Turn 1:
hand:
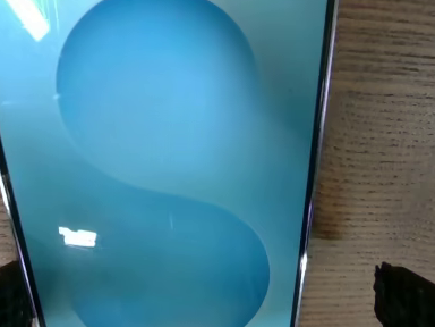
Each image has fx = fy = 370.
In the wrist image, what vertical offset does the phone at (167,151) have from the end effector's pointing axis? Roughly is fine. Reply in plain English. 3 centimeters up in the tool frame.
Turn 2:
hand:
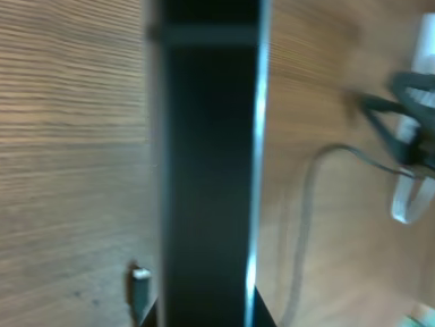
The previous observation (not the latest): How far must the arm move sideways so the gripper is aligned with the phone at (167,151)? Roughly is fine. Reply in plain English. Around 1 centimeter left.
